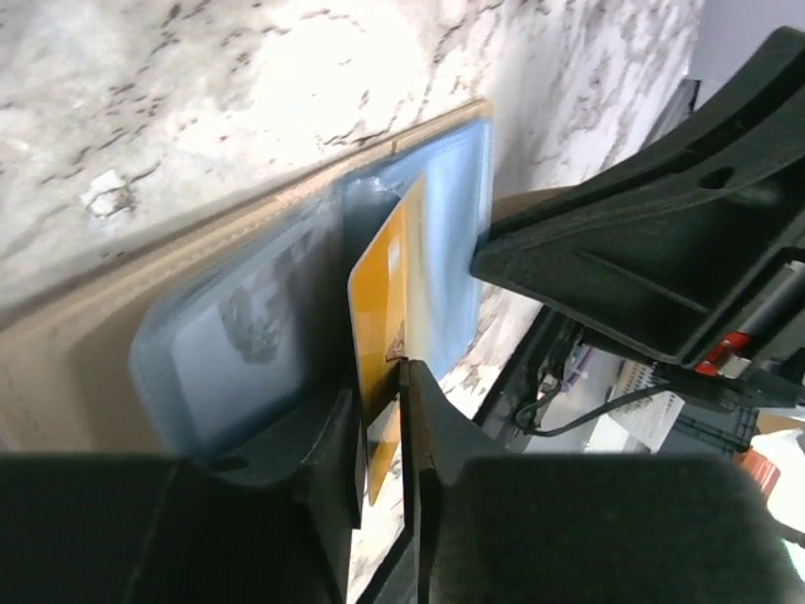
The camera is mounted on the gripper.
Is the separation between the orange-yellow credit card @ x=384, y=302 and the tool tip below 7cm? Reply YES or NO.
YES

